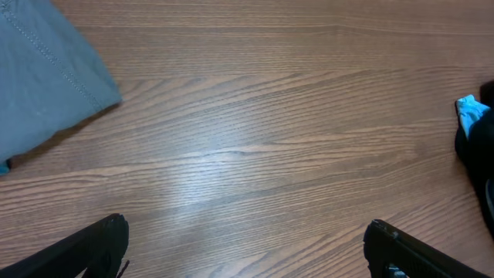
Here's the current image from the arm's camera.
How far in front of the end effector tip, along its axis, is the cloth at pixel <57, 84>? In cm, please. Counting only the direction the gripper points, the cloth at pixel <57, 84> is ahead of the jaw tips by 21.3 centimeters.
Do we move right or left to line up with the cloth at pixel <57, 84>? To grasp the cloth at pixel <57, 84>, the jaws have to slide left.
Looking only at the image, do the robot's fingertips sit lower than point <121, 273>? No.
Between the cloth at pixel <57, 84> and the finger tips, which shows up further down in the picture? In the picture, the finger tips appear further down.
